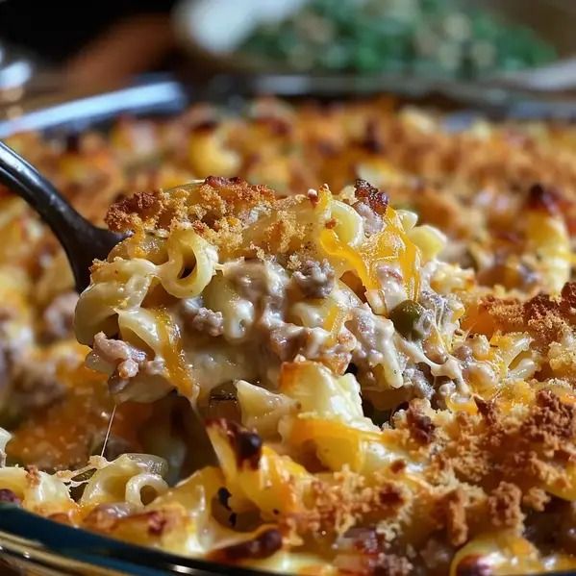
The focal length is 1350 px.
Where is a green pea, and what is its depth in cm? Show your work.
Location: (409, 319)
Endpoints: (401, 302), (417, 338)
Size in the image = √((417 − 401)² + (338 − 302)²) = 39 px
Actual size ≈ 1.0 cm
Depth = focal length × actual size / size in the image = 1350 × 1.0 / 39 = 34.6 cm
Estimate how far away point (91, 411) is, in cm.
38.6
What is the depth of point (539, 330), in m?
0.35
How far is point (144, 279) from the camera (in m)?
0.33
